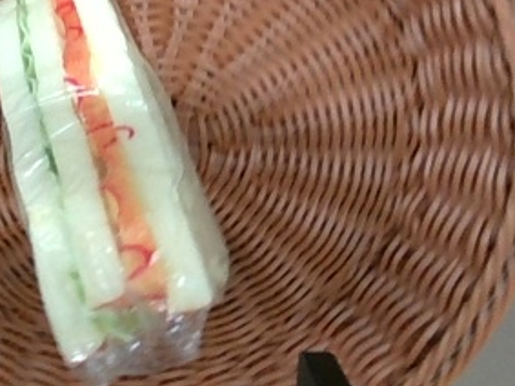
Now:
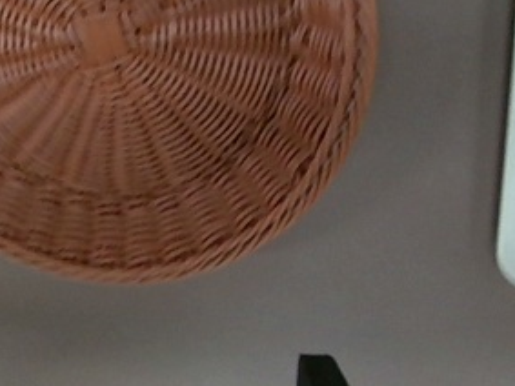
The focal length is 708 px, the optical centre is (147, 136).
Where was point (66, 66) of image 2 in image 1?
hidden
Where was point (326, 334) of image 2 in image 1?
out of view
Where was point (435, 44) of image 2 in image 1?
out of view
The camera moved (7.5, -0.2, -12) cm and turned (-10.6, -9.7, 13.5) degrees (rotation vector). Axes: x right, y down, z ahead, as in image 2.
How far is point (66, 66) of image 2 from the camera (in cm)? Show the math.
In image 1: hidden, so can't triangulate
Depth ≈ 42.7 cm
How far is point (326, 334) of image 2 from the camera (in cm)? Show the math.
In image 1: out of view, so can't triangulate
Depth ≈ 50.0 cm
